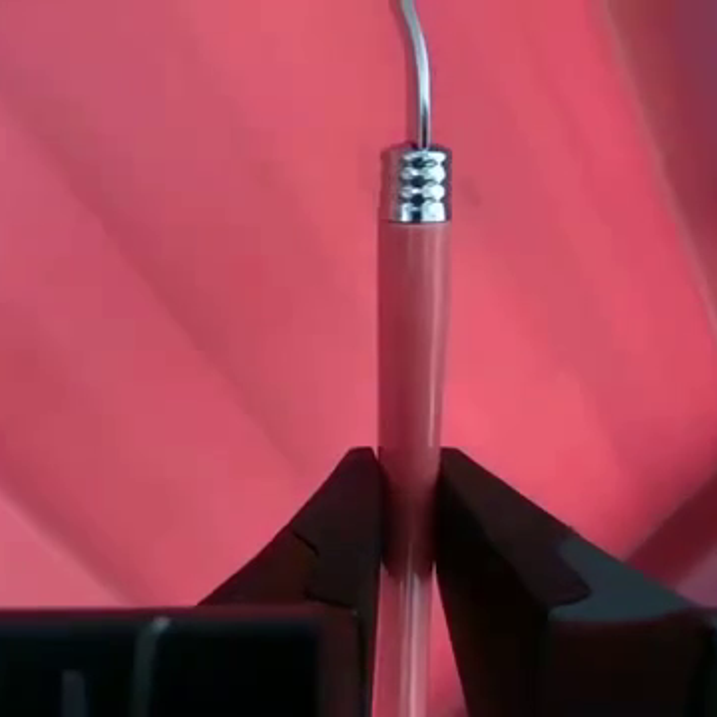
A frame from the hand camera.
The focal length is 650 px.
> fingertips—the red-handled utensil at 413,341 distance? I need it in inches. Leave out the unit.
1.1
